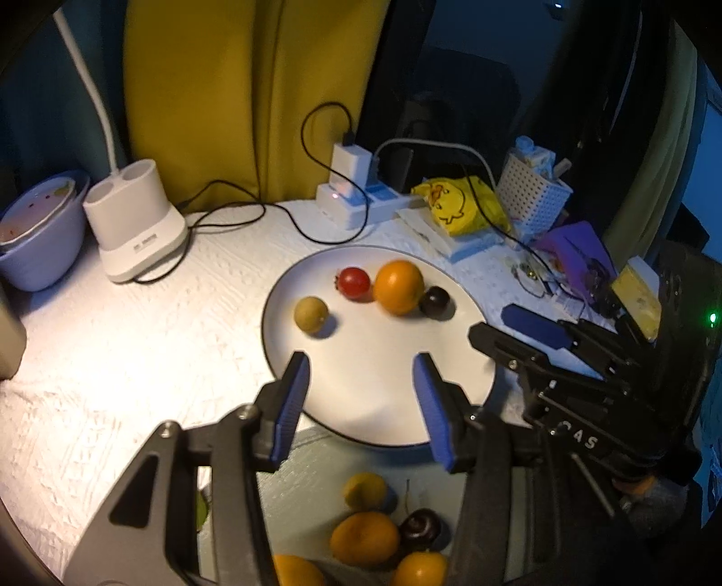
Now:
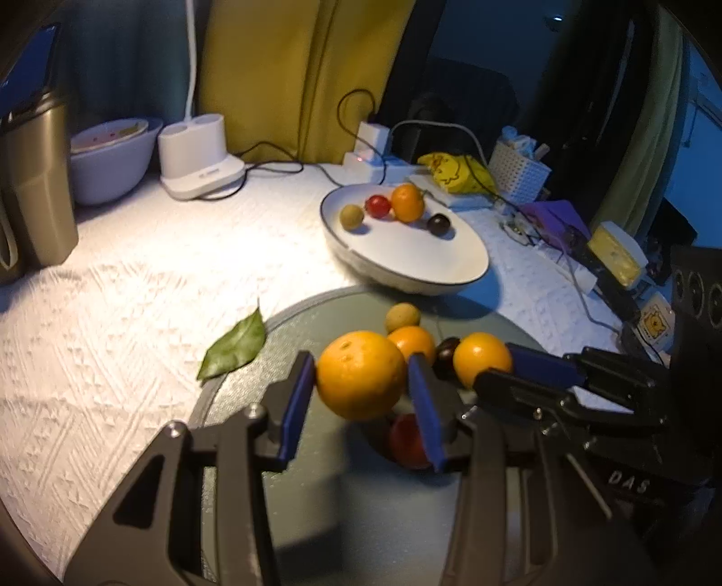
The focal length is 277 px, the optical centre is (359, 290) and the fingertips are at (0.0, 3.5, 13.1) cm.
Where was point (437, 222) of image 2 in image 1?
[432, 301]
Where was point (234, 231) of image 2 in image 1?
[166, 340]
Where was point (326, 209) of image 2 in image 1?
[273, 310]
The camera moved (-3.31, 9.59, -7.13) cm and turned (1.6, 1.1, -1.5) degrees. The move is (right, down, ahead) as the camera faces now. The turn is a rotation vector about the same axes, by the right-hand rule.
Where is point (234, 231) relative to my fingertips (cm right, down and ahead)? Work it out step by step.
In image 1: (166, 340)
Lens distortion: too large to triangulate
Depth by eye: about 24.2 cm
Right of the camera: about -12.0 cm
Down from the camera: about -5.7 cm
From the fingertips = (right, down, depth) - fingertips = (-12.0, -5.7, 24.2) - (0.0, 3.5, 13.1) = (-12.0, -9.2, 11.1) cm
Would closing now pinch that exact spot? no
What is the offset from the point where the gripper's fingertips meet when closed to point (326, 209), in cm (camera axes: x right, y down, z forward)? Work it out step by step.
In image 1: (273, 310)
Lens distortion: small
Corrected for the turn = (273, 310) rotated by (-1.6, -1.1, 1.5) degrees = (266, 316)
Parallax in y = 316 - 209 = 107 px
Pixels from centre = 316 - 290 = 26 px
Depth = (focal length * move down - pixels from centre * move ahead) / parallax = (277 * 9.59 - 26 * (-7.13)) / 107 = (2656.43 - (-185.38)) / 107 = 2841.81 / 107 = 26.6 cm
Right of the camera: about -3.3 cm
Down from the camera: about -8.0 cm
From the fingertips = (right, down, depth) - fingertips = (-3.3, -8.0, 26.6) - (0.0, 3.5, 13.1) = (-3.3, -11.5, 13.5) cm
Would closing now pinch that exact spot? no
